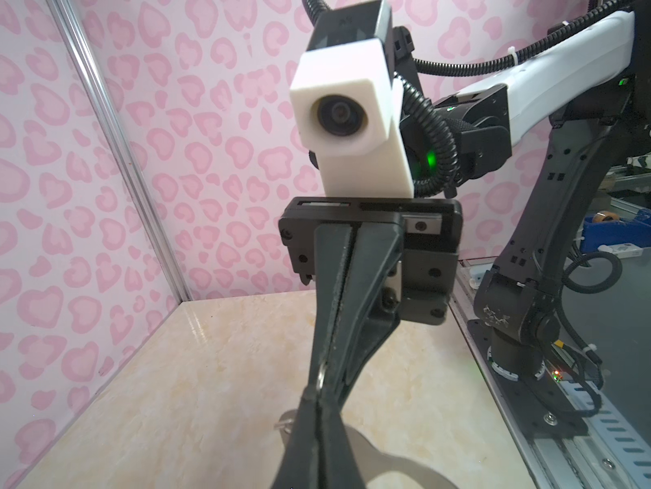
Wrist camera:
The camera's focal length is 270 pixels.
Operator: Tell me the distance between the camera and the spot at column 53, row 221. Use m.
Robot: Depth: 0.512 m.
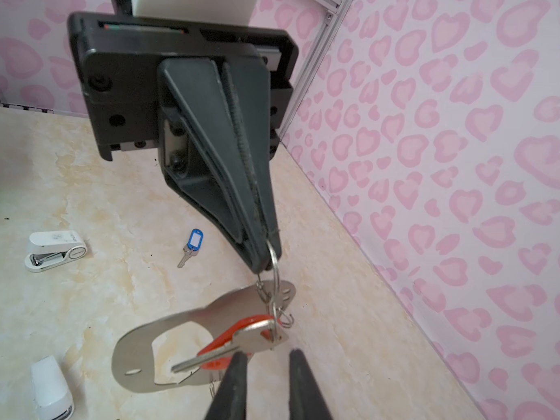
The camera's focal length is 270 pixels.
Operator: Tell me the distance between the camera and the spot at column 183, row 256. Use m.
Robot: Depth: 0.455 m.
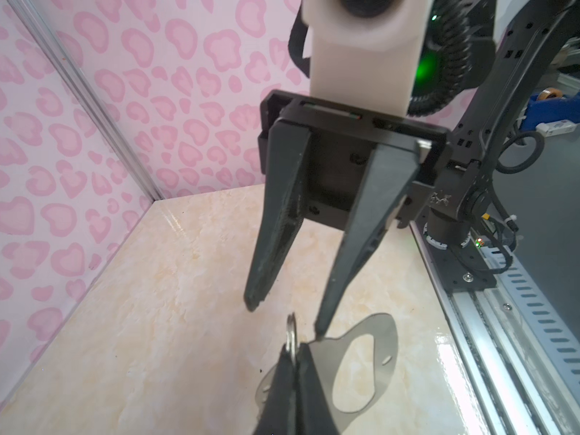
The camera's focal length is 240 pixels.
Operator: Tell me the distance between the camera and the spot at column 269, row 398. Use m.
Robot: Depth: 0.067 m.
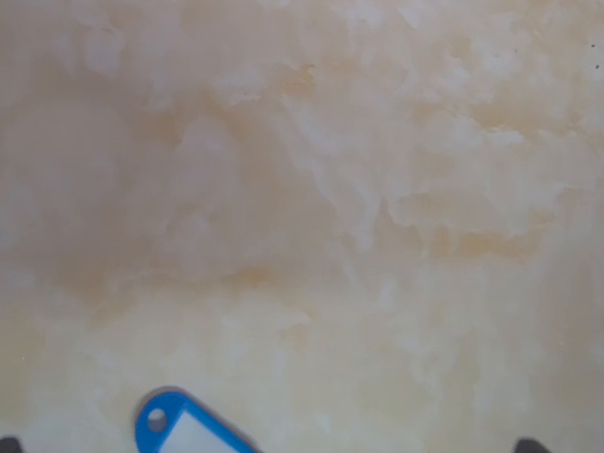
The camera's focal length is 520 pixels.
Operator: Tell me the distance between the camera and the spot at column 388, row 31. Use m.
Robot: Depth: 0.212 m.
